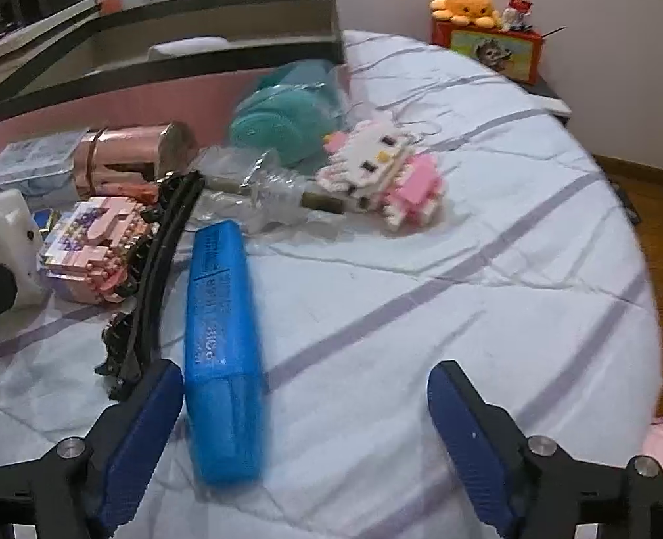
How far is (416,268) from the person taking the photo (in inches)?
6.13

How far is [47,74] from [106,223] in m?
0.278

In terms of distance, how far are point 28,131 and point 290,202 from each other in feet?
0.644

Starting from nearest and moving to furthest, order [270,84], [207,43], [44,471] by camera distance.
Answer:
[44,471], [270,84], [207,43]

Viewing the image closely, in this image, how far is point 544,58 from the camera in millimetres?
1145

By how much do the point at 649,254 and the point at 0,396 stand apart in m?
1.616

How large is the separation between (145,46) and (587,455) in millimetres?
490

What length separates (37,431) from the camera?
107mm

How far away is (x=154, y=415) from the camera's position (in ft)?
0.288

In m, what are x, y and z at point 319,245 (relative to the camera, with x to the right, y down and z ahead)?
(-0.005, -0.010, 0.165)

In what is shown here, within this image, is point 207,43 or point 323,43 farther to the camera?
point 207,43

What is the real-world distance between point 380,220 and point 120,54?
1.265ft

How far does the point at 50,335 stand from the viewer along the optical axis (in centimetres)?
13.6

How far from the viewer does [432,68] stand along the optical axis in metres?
0.291

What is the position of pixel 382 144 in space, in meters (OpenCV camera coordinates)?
(0.023, -0.054, 0.169)

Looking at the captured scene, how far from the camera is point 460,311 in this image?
141mm

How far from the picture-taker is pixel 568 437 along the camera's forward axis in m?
0.106

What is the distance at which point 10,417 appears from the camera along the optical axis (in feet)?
0.359

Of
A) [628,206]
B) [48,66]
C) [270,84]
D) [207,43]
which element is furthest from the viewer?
[628,206]

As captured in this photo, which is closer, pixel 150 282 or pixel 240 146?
pixel 150 282

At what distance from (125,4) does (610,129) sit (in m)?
1.916

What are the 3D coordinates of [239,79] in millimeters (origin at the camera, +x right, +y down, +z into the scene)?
(-47, -100, 193)

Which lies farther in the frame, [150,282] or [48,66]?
[48,66]
